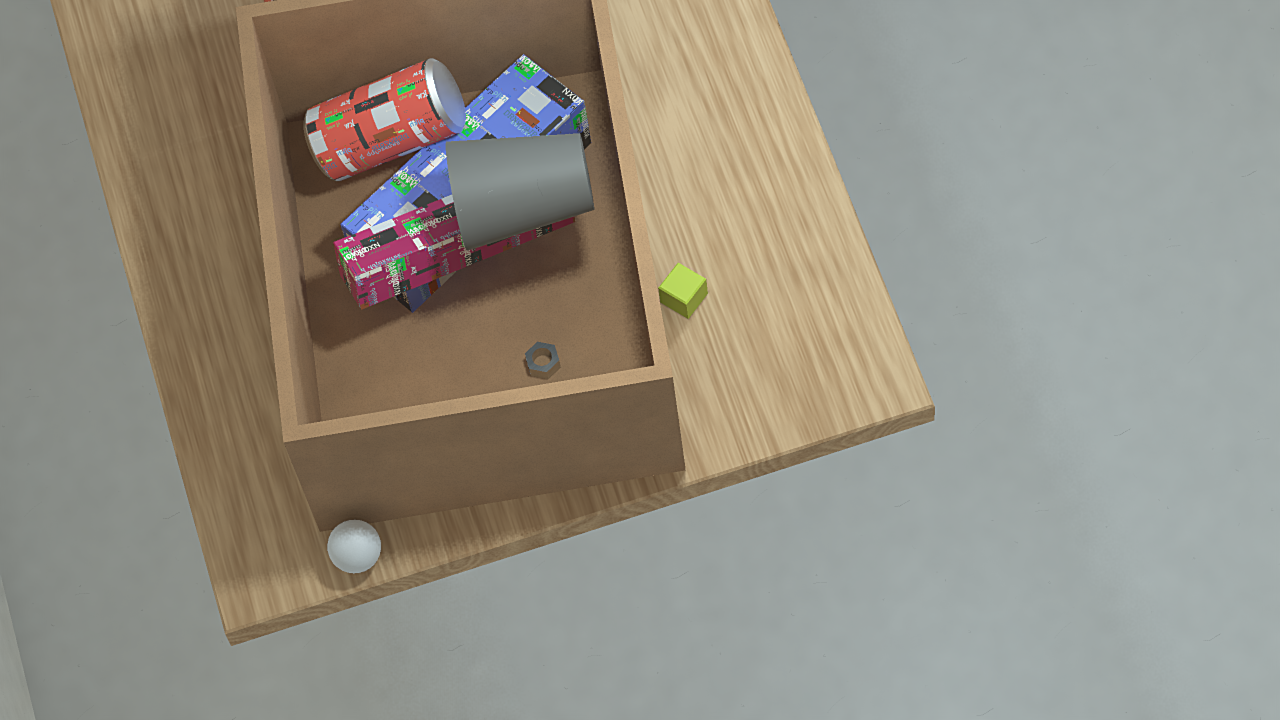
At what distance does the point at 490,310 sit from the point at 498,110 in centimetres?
16.7

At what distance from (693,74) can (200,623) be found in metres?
1.114

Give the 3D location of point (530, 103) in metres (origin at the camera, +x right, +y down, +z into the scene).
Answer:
(-0.091, -0.214, 2.601)

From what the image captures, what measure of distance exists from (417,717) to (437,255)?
3.405 feet

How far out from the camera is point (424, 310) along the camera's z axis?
8.528 ft

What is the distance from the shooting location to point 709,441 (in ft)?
8.299

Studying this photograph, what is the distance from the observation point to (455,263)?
2527 mm

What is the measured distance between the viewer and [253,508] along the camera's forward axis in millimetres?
2532

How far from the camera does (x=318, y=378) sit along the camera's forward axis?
8.457ft

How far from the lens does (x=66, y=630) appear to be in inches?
138.00

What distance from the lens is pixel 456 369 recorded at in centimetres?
257.2

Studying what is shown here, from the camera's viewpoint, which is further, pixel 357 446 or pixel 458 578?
pixel 458 578

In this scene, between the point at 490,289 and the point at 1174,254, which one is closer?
the point at 490,289

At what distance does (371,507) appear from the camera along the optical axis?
98.12 inches

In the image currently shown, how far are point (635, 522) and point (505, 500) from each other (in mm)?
1004

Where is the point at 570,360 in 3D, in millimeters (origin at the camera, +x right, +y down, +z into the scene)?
(-57, 0, 2569)

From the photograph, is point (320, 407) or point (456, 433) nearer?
point (456, 433)
